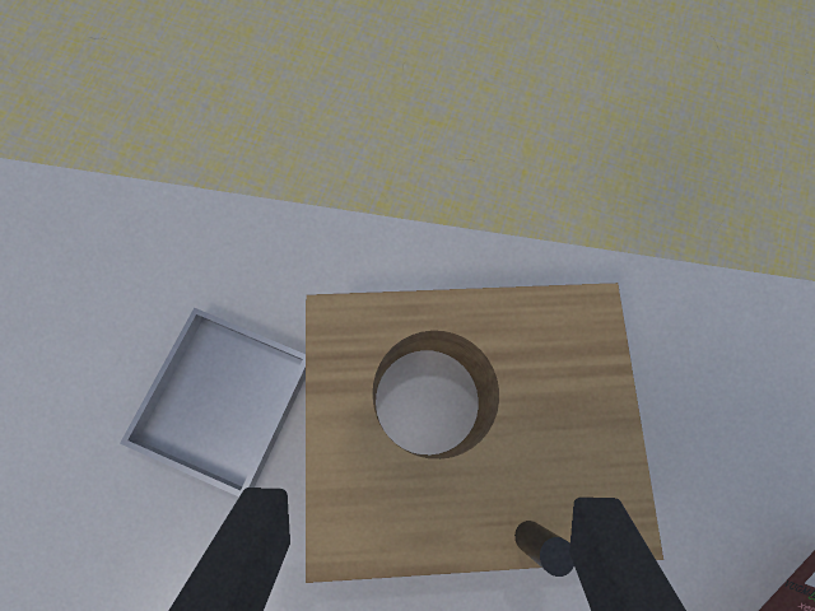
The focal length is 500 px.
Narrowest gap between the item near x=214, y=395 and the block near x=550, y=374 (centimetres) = 0.4
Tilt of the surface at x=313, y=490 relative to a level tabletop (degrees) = 1
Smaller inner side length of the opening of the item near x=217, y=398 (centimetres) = 6.0
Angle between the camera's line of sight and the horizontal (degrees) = 75
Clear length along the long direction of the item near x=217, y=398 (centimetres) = 6.8
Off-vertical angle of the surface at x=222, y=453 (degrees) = 90
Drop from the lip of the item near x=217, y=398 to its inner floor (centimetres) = 1.0
